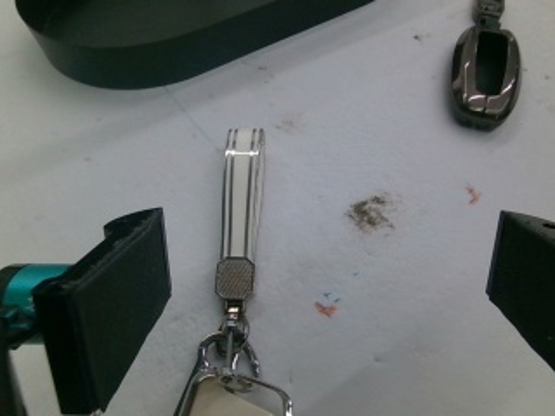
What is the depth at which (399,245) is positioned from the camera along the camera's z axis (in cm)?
17.5

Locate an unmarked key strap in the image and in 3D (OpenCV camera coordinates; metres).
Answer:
(241, 203), at (-0.016, -0.002, 0.176)

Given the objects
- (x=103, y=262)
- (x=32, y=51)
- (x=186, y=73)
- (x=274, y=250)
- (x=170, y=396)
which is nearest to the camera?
(x=103, y=262)

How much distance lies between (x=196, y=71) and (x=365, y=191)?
135mm

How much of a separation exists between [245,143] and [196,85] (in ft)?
0.238

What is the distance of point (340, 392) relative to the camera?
0.467 ft

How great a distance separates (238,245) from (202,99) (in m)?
0.112

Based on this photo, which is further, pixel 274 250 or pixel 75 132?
pixel 75 132

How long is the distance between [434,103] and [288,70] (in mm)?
95

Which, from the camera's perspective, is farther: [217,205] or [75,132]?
[75,132]

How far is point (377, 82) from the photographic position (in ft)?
0.782

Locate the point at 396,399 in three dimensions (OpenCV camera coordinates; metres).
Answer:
(0.045, 0.073, 0.140)

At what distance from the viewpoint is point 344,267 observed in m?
0.170

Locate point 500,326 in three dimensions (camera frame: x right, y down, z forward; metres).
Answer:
(0.093, 0.050, 0.153)

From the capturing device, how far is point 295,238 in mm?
179

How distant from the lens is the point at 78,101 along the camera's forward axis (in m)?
0.237

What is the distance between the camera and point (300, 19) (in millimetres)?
262

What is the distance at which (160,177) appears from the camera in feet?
0.664
